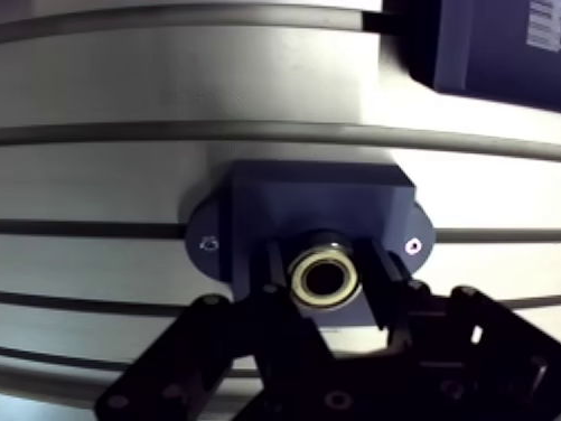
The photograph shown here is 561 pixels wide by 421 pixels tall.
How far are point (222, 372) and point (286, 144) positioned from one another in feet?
0.329

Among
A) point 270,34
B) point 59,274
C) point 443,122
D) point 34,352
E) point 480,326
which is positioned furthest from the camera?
point 34,352

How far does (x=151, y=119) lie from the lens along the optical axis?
0.175 m

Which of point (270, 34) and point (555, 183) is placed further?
point (555, 183)

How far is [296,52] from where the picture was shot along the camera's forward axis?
0.167 metres

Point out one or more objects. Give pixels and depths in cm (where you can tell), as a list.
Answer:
- dark blue flanged housing block (319, 196): 17.0 cm
- small brass-coloured ring bearing (323, 274)

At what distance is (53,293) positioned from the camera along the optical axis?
21.5 cm

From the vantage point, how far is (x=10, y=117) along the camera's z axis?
168 mm

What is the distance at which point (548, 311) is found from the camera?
246 millimetres

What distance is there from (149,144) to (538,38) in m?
0.184

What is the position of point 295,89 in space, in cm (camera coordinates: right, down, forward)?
(0.6, -5.0, 17.4)

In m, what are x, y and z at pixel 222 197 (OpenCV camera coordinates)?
(-0.025, -0.006, 0.187)

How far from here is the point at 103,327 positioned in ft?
0.746

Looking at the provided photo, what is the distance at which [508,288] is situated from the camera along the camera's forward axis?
0.760ft

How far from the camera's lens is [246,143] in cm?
18.4

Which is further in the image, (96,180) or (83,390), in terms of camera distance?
(83,390)

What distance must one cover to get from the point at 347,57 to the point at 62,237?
163 mm

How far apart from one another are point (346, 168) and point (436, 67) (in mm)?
60
